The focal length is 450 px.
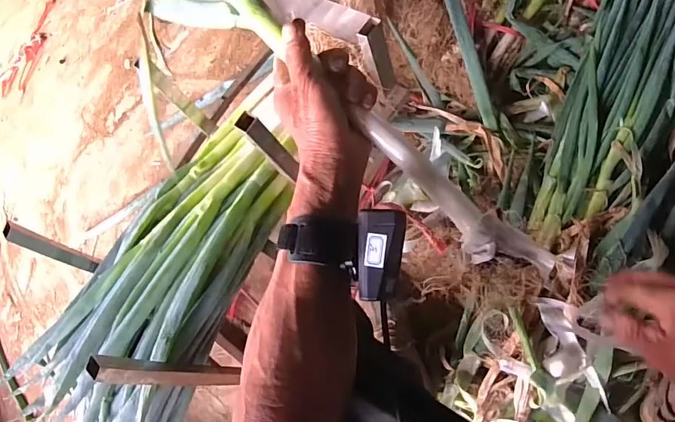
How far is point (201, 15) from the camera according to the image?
0.452 meters

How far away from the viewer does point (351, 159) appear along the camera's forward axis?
37.2 centimetres

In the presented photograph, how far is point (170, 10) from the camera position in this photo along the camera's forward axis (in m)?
0.496

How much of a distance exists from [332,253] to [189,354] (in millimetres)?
426

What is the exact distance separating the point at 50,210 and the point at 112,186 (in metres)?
0.338

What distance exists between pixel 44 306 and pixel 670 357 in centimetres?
150.5

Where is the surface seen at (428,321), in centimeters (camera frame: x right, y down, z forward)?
(16.7, 20.9, 82.5)

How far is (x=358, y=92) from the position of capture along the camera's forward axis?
37.4cm

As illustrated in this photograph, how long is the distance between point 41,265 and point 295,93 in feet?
4.282

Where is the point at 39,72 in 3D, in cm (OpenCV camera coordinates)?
(-136.7, -56.6, 162.3)

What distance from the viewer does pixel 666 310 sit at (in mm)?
264

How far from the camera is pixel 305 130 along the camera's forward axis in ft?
1.195

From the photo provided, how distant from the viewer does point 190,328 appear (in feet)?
2.109

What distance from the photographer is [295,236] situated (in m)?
0.350

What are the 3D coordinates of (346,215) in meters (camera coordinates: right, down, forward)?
(0.007, 0.004, 0.356)

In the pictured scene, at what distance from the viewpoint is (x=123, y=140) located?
4.152ft

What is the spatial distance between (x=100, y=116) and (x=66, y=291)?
0.569m
